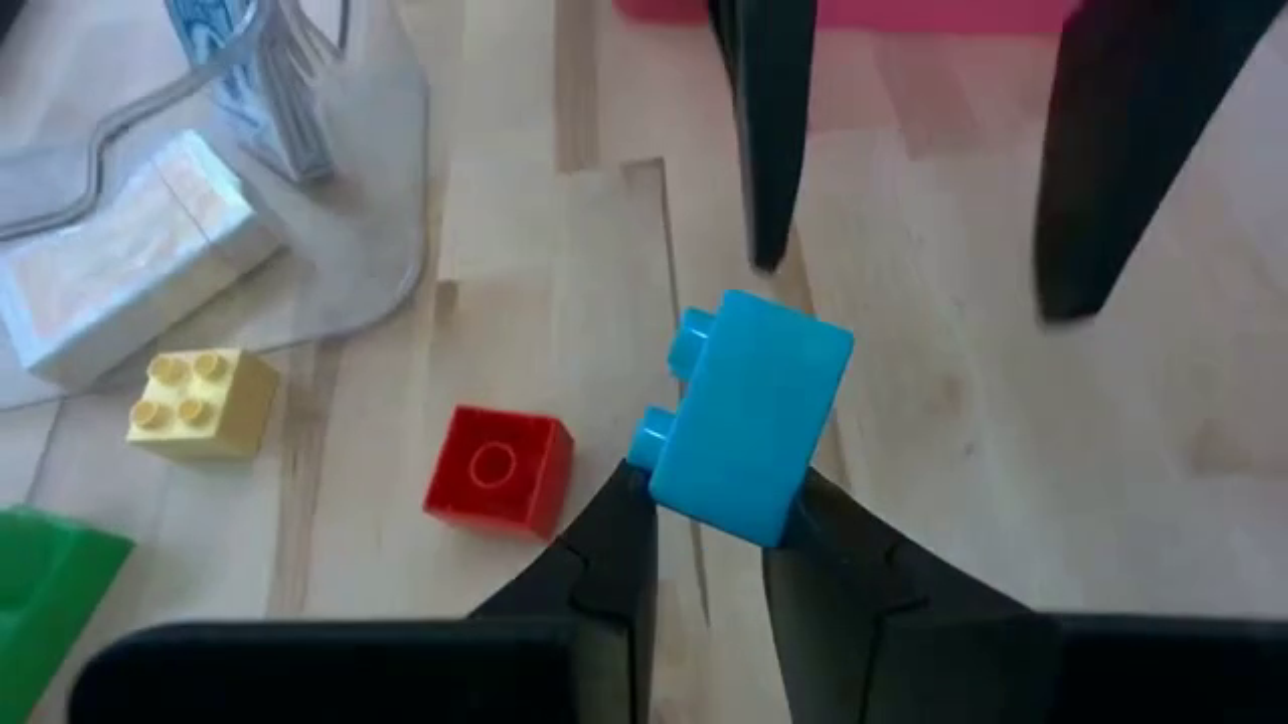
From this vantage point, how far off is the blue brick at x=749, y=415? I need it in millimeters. Approximately 81 mm.
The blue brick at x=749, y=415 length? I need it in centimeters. Approximately 2.9 cm.
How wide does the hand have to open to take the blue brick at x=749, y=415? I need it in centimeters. Approximately 1.8 cm.
